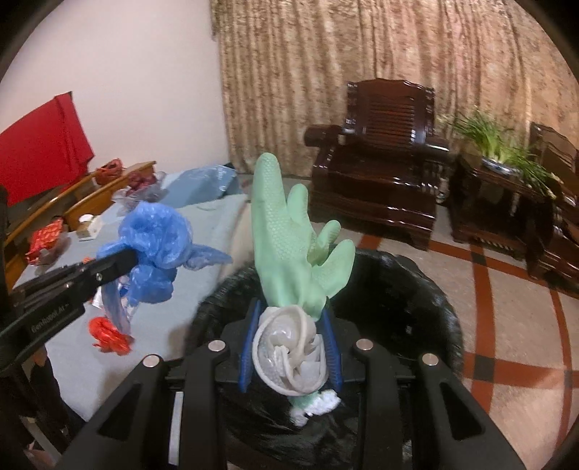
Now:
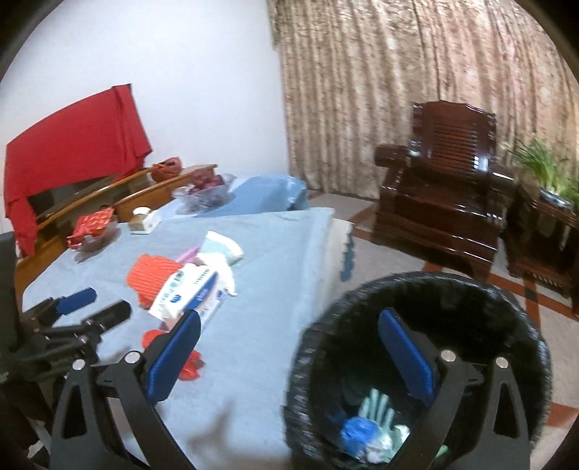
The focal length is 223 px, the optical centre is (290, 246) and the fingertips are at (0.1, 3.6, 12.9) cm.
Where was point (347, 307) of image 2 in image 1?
[235, 282]
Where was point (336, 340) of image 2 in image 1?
[226, 310]
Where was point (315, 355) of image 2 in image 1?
[205, 322]
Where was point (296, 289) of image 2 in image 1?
[201, 272]
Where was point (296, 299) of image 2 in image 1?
[200, 280]
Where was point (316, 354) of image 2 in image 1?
[206, 321]
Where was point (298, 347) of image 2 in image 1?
[194, 317]
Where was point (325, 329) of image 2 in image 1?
[215, 301]
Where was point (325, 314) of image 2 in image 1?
[217, 289]
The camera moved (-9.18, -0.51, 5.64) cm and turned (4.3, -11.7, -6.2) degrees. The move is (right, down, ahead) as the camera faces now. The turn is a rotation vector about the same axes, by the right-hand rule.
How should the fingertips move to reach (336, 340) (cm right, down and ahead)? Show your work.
Match in image 1: (226, 310)
Lens distortion: too large to triangulate
Depth ~ 24.5 cm
Right of the camera ~ 5.5 cm
Down from the camera ~ 11.2 cm
Offset = (right, down, depth) - fingertips = (5.5, 11.2, 24.5) - (0.1, 3.6, 12.9) = (5.4, 7.6, 11.6) cm
Is that point where the fingertips would close? no
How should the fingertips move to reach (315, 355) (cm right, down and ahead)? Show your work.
Match in image 1: (205, 322)
Lens distortion: too large to triangulate
Depth ~ 21.1 cm
Right of the camera ~ 2.6 cm
Down from the camera ~ 11.4 cm
Offset = (right, down, depth) - fingertips = (2.6, 11.4, 21.1) - (0.1, 3.6, 12.9) = (2.5, 7.8, 8.2) cm
Is that point where the fingertips would close? no
